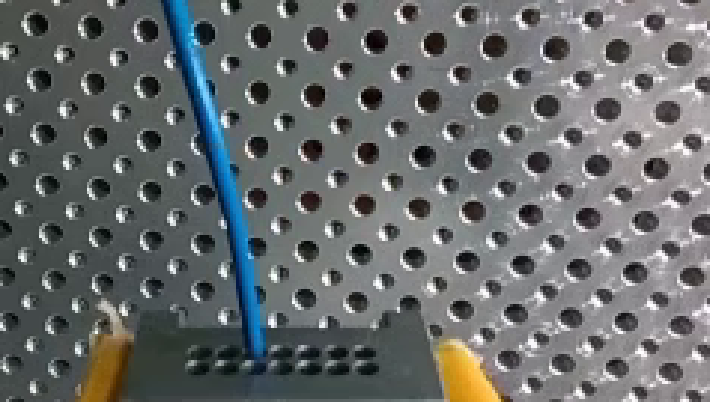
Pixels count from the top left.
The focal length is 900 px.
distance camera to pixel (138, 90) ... 32 cm
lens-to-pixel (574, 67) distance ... 32 cm
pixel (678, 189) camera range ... 33 cm
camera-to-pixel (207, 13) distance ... 31 cm
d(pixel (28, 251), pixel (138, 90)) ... 8 cm
